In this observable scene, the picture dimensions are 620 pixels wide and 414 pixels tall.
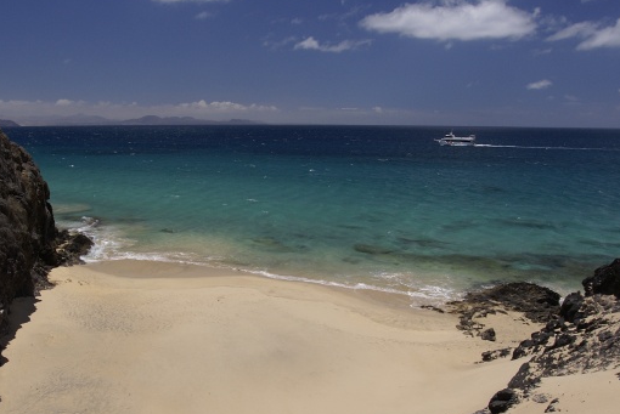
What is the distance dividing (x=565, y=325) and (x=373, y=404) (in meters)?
4.78

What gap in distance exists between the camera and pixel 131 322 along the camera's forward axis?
1575cm

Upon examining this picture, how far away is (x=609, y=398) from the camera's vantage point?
8259 mm

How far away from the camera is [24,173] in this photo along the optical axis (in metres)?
19.2

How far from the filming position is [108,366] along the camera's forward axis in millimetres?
13094

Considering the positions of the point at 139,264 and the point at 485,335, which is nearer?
the point at 485,335

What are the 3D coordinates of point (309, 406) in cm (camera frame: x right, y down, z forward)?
(-5, 471, 1279)

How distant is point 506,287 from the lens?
2174 centimetres

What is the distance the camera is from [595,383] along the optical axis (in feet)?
29.4

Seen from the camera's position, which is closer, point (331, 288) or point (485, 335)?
point (485, 335)

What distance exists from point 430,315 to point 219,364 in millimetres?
9008

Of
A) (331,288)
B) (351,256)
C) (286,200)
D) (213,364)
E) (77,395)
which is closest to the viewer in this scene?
(77,395)

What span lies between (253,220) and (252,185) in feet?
58.0

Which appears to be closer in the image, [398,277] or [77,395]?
[77,395]

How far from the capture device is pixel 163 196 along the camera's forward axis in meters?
44.5

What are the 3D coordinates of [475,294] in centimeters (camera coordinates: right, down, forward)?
(628, 346, 2199)

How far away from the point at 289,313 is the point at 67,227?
20.1 meters

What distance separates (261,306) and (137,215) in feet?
70.5

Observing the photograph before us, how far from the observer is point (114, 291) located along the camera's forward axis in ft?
59.7

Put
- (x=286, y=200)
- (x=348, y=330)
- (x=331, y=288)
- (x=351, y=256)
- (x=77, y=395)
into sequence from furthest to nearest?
(x=286, y=200), (x=351, y=256), (x=331, y=288), (x=348, y=330), (x=77, y=395)

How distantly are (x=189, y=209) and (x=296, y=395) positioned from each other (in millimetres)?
27180

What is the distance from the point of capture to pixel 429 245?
30.4 metres

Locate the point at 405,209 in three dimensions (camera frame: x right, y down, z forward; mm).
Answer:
(6658, 336, 41068)
